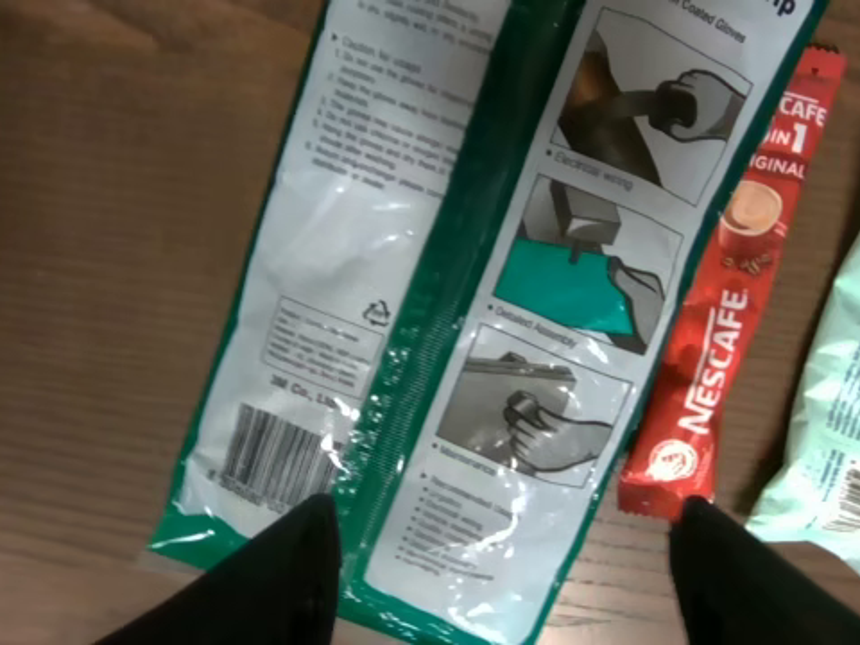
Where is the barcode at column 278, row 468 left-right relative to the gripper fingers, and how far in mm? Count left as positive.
+73

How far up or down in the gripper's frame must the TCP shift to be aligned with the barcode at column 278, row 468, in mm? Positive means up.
-53

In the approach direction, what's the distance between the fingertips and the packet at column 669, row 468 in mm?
79

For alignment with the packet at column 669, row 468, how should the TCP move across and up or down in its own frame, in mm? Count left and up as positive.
(-54, -55)

